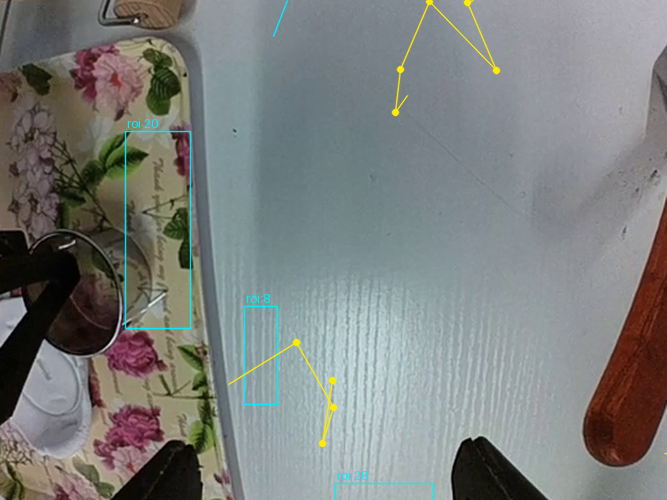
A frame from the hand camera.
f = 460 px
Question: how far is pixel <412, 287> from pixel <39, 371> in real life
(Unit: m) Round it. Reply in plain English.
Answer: Measured point to point, pixel <39, 371> and pixel <412, 287> are 0.22 metres apart.

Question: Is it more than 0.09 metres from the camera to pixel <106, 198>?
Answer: yes

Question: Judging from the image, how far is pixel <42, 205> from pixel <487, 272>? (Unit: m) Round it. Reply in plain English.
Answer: The vector from pixel <42, 205> to pixel <487, 272> has a length of 0.23 metres.

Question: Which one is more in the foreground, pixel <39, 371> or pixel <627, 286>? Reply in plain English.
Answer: Looking at pixel <39, 371> and pixel <627, 286>, the camera sits closer to pixel <627, 286>.

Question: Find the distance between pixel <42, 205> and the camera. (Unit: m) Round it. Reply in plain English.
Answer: The depth at pixel <42, 205> is 0.21 metres.

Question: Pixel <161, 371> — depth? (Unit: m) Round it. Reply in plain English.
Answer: From the viewpoint of this photo, pixel <161, 371> is 0.22 metres away.

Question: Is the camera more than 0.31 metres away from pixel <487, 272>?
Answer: no

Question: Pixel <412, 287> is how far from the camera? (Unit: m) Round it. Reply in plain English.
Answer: Along the camera's viewing axis, pixel <412, 287> is 0.21 metres out.

